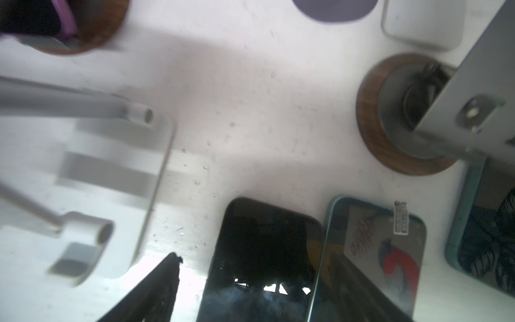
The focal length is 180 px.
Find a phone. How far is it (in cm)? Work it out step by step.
Pixel: (261, 278)
Endpoints: (213, 257), (315, 283)
Size in pixels = √((315 - 213)² + (283 - 257)²) = 105 px
True size ≈ 7.3 cm
Depth = focal length · true size / size in pixels = 180 · 7.3 / 105 = 12.5 cm
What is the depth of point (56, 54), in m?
0.138
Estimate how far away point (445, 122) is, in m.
0.091
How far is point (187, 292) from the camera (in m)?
0.127
